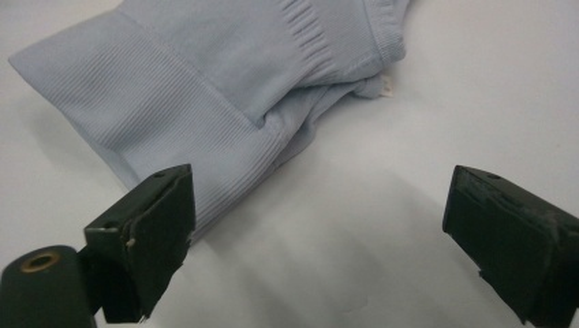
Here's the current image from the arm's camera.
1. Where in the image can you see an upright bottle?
There isn't an upright bottle in this view.
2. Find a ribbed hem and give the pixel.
[170, 115]
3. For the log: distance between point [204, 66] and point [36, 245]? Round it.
About 11 centimeters.
